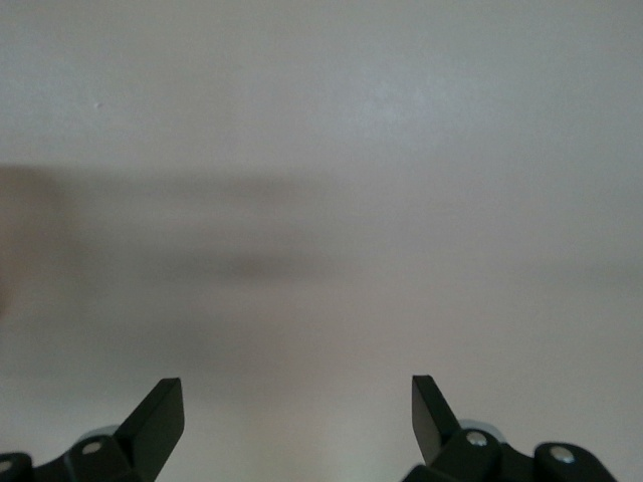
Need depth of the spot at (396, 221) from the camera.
45.9 cm.

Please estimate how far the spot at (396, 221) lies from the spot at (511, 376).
26.6 cm.

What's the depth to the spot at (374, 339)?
50.0 cm.

